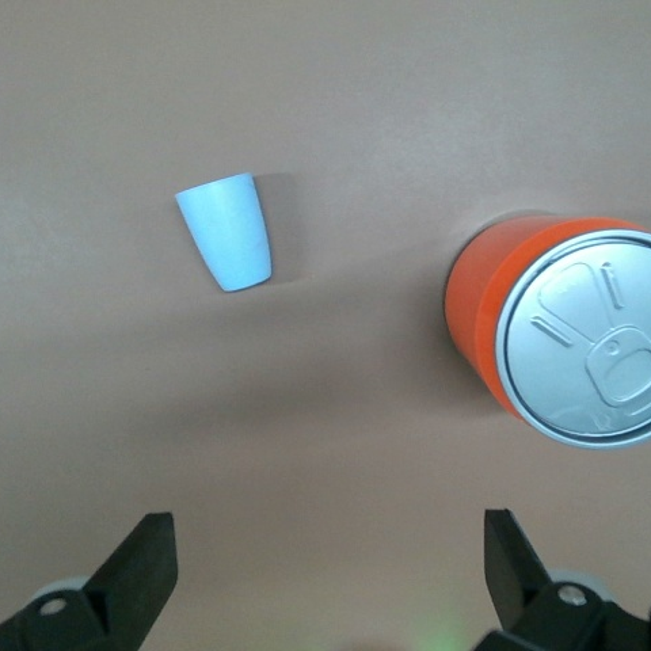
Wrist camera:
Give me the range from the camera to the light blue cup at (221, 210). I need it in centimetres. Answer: The light blue cup at (221, 210) sits about 50 centimetres away.
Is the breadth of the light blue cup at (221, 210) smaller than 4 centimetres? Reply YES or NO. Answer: NO
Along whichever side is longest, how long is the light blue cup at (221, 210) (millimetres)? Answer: Looks like 106 millimetres.
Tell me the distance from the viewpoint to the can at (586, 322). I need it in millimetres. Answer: About 378 millimetres.
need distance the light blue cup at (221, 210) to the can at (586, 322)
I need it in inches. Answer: Straight line: 13 inches.
